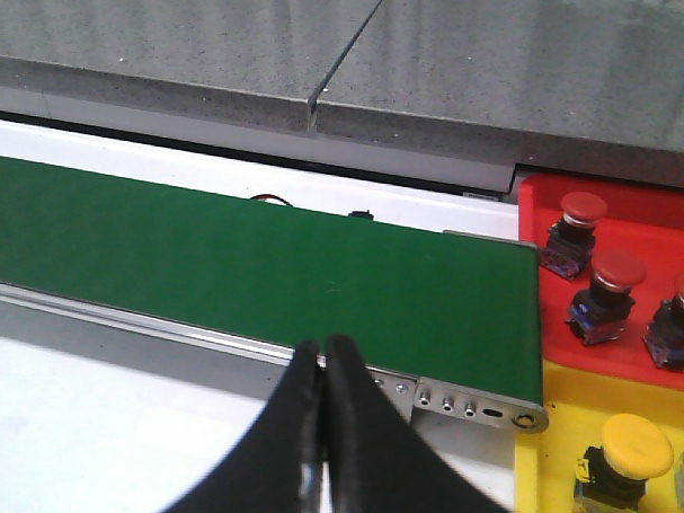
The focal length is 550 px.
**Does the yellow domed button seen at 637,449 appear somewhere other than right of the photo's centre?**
No

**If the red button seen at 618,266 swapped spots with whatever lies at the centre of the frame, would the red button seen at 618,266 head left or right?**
Left

